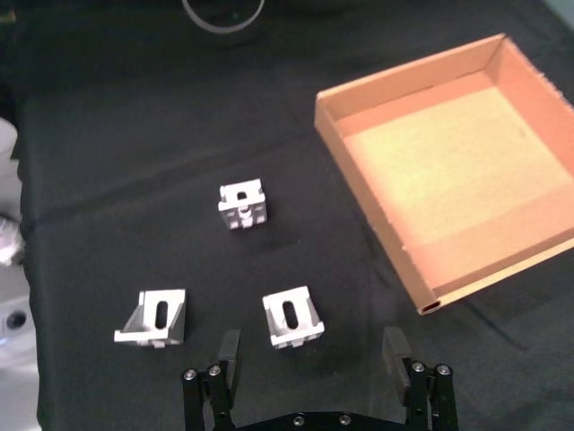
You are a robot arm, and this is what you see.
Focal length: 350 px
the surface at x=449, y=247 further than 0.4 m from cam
no

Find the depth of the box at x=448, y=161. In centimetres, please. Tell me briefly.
Looking through the camera, the box at x=448, y=161 is about 32.7 cm away.

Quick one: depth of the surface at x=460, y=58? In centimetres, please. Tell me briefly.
The camera is separated from the surface at x=460, y=58 by 34.2 cm.

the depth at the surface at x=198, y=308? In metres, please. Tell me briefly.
The surface at x=198, y=308 has a depth from the camera of 0.272 m.

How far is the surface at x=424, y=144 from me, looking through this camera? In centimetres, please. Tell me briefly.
In this image, the depth of the surface at x=424, y=144 is roughly 33.4 cm.

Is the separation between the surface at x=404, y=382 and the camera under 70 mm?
no

